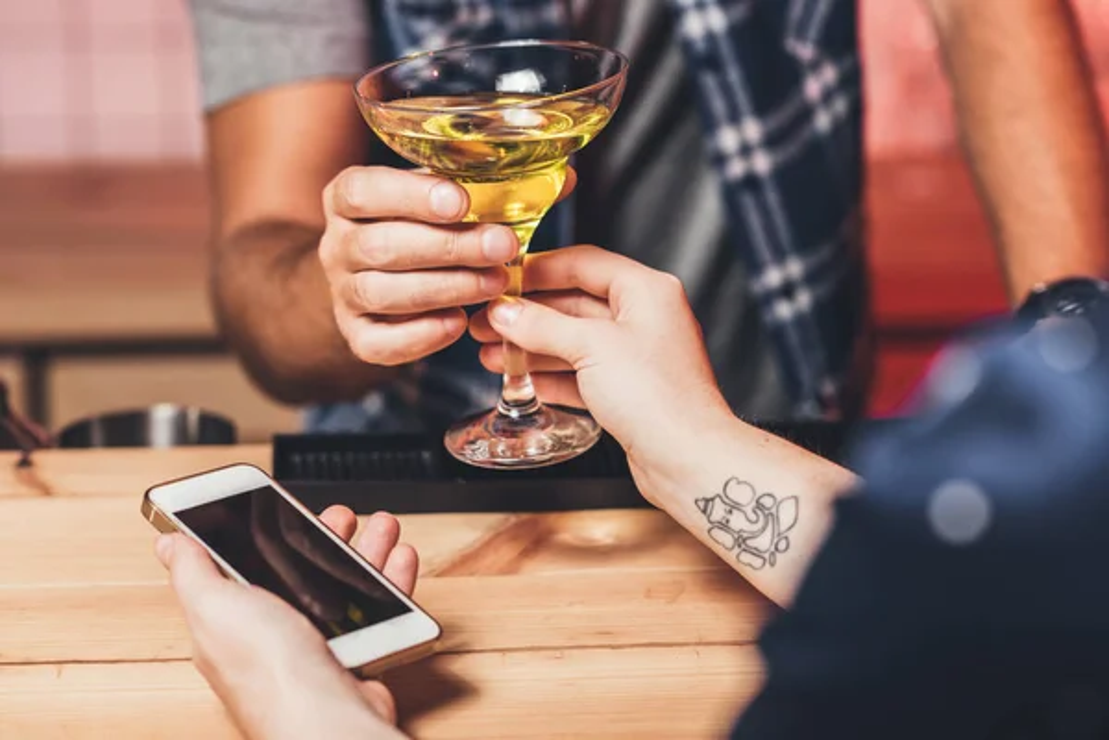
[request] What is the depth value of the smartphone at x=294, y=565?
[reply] Roughly 80.8cm.
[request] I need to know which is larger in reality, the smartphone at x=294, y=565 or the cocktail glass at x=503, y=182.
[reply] In real life, the cocktail glass.
